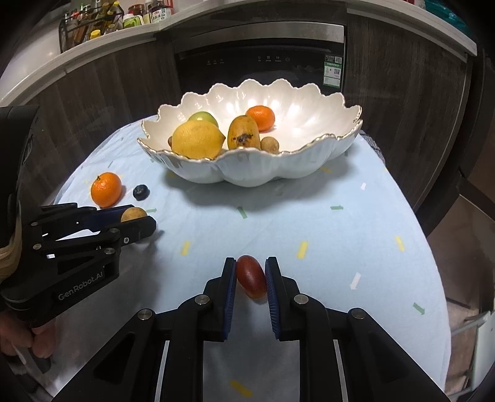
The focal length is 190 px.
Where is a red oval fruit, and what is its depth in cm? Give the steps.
Pixel: (250, 272)
Edge pixels: (241, 256), (261, 297)
Size in the image = √((261 - 241)² + (297 - 256)²) = 46 px
Actual size ≈ 2.9 cm
Distance = focal length · actual size / size in the image = 190 · 2.9 / 46 = 12.0 cm
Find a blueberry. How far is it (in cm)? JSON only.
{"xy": [141, 191], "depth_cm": 20.0}
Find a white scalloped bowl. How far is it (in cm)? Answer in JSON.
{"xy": [315, 127], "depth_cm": 25.4}
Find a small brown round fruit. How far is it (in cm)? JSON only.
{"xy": [133, 212], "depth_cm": 14.5}
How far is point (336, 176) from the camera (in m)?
0.20
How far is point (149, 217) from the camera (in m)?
0.15
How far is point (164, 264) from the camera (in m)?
0.14
